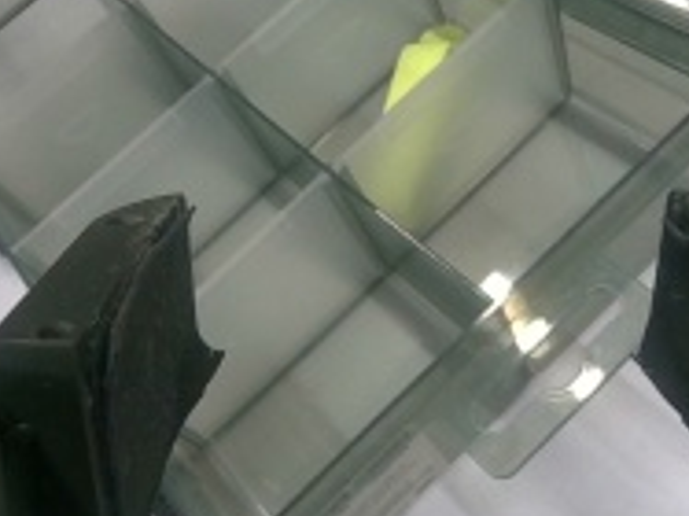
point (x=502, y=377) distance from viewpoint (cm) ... 13.7
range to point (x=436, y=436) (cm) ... 14.9
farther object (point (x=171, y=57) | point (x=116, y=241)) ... point (x=171, y=57)
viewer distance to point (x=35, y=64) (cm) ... 25.8
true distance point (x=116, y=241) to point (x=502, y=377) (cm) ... 7.3
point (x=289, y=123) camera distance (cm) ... 21.6
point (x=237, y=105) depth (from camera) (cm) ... 19.6
